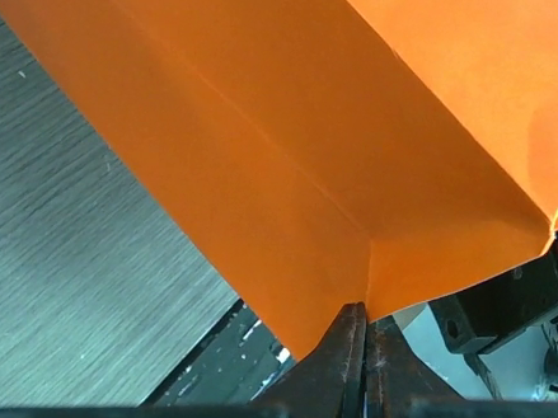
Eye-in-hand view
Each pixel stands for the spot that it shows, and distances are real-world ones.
Query: Please compute the straight-line distance between the spot at pixel column 360, row 330 and the spot at pixel column 155, row 242.
Result: 228 mm.
Query: Estimate the camera's range to the spot at pixel column 299, row 262.
Result: 154 mm.
Query: i need the depth for the spot at pixel column 421, row 372
Result: 89 mm.
Query: Where along the depth axis is the spot at pixel column 155, row 242, counting from the camera?
Result: 327 mm.
Query: distance from camera to the spot at pixel column 545, row 366?
Result: 738 mm.
Query: Find the distance between the spot at pixel column 360, row 330 and the camera.
Result: 115 mm.
Query: Guess how far the spot at pixel column 423, row 224 is from the lens.
Result: 127 mm.
